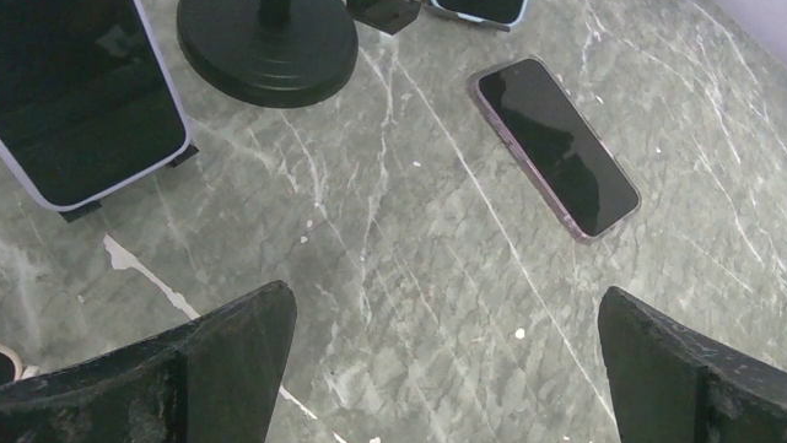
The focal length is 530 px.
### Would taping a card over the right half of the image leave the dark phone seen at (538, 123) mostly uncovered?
no

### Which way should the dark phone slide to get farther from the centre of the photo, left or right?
right

